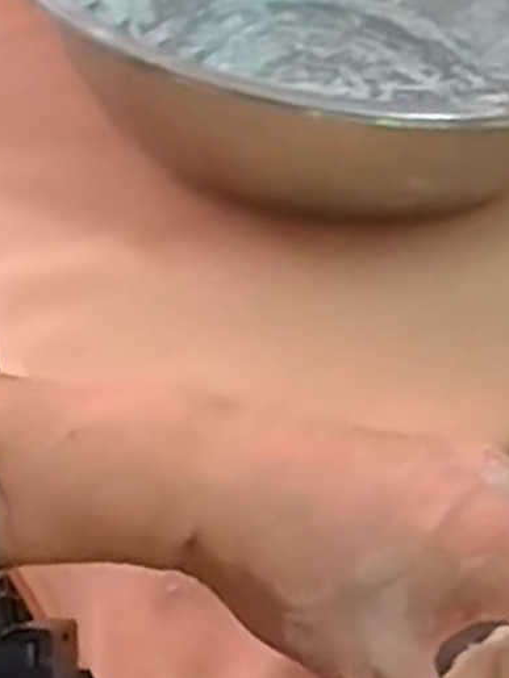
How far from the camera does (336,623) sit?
246 mm

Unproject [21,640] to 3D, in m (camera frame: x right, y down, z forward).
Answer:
(-0.060, 0.078, 0.260)

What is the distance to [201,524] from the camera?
0.810 feet

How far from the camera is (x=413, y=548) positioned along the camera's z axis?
241 mm

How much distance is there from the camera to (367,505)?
0.801 ft

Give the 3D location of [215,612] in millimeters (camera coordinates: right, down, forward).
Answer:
(-13, 92, 342)

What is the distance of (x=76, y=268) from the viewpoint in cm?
46.0

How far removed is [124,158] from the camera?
0.517m

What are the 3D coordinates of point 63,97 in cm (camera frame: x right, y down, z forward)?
(-10.4, -13.1, 55.0)

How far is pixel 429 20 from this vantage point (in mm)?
647

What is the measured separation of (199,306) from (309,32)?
24.6 centimetres

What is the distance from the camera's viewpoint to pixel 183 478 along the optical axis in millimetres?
247

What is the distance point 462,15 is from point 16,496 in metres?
0.492

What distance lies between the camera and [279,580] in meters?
0.246
